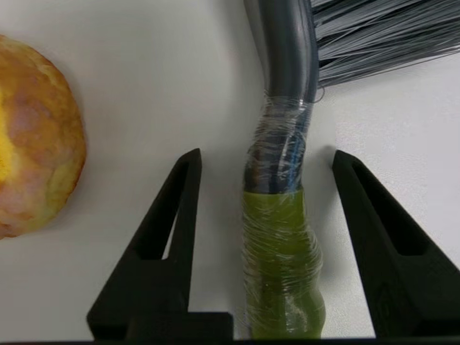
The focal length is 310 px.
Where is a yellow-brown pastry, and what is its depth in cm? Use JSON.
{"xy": [12, 144], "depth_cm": 9.3}
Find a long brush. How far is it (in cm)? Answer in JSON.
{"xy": [331, 42], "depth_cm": 12.4}
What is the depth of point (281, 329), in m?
0.109
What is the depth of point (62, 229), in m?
0.129
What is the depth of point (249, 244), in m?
0.114
